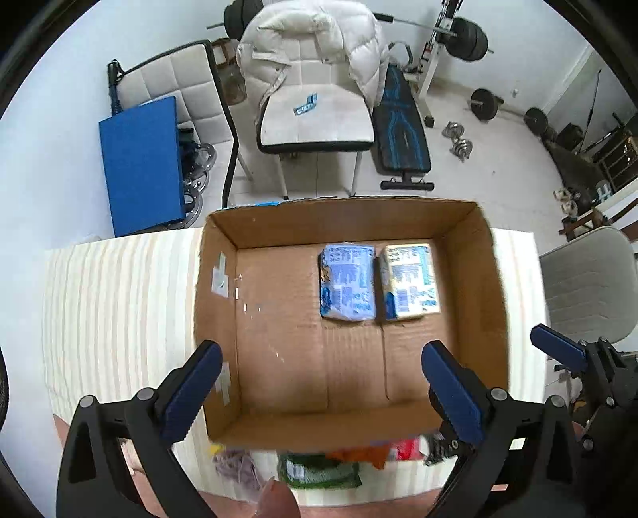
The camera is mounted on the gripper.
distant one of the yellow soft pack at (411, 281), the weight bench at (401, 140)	weight bench
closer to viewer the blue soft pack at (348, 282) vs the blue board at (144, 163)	blue soft pack
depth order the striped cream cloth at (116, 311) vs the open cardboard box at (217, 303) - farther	striped cream cloth
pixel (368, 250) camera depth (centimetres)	28.6
